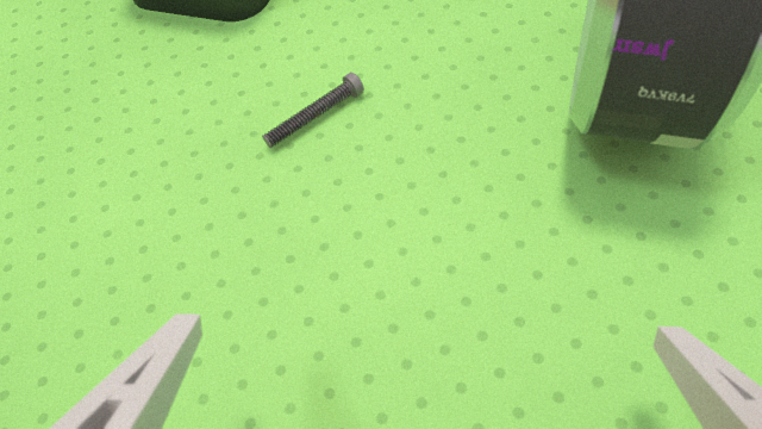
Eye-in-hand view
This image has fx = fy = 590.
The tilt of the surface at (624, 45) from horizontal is 76°.
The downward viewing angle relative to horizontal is 56°.
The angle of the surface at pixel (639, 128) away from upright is 21°.
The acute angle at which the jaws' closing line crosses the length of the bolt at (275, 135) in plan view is 40°.
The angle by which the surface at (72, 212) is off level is 0°.
